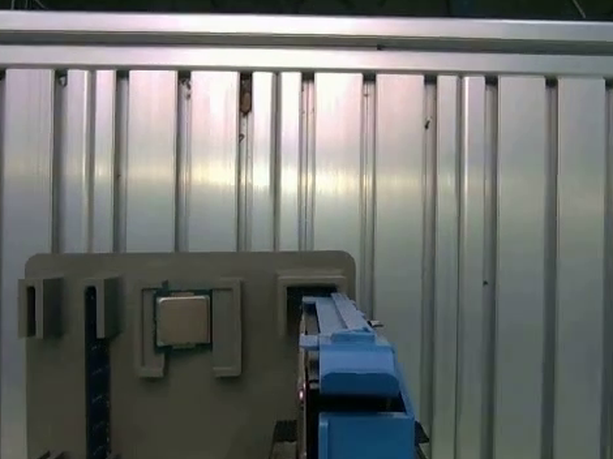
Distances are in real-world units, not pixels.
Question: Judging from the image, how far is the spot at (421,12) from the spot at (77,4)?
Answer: 0.784 meters

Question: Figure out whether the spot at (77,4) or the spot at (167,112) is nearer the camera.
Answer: The spot at (167,112)

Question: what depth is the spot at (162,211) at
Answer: 0.335 meters

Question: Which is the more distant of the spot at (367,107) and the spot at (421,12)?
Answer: The spot at (421,12)

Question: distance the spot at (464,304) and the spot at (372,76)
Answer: 0.161 meters

